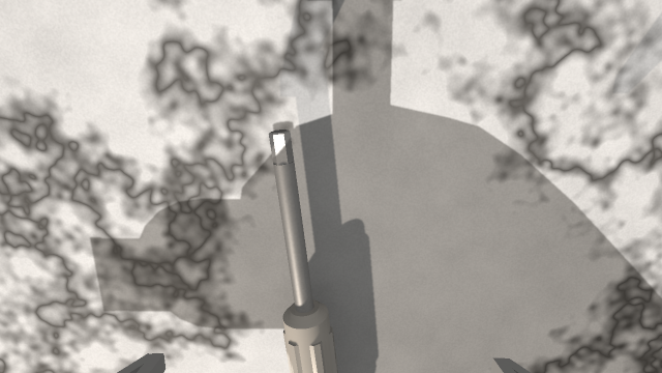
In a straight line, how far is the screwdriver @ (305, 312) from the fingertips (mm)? Around 27 millimeters.
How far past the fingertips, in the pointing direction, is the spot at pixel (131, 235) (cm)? Around 3.7 centimeters.
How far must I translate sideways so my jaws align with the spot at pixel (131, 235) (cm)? Left: 7.2 centimeters.
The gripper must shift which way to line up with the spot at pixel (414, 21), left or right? Right.
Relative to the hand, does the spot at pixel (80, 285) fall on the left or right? Left.
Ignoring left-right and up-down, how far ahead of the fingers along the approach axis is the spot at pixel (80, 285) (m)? Around 0.037 meters.
